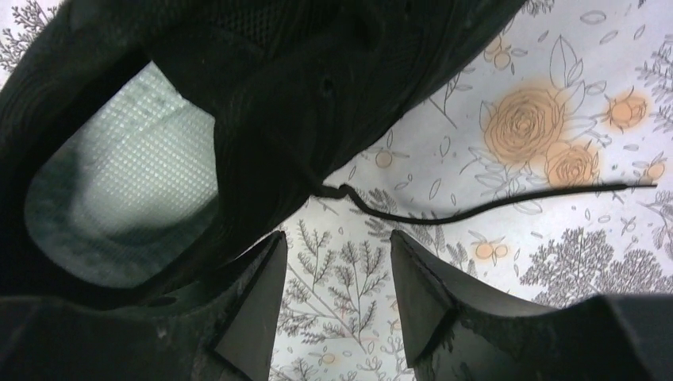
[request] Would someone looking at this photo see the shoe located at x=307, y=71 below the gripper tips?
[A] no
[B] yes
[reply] [A]
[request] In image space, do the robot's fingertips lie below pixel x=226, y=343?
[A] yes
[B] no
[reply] [B]
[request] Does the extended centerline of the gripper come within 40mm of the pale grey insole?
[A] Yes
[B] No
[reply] [B]
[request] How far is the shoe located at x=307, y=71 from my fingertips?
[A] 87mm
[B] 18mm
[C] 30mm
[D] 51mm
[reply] [A]
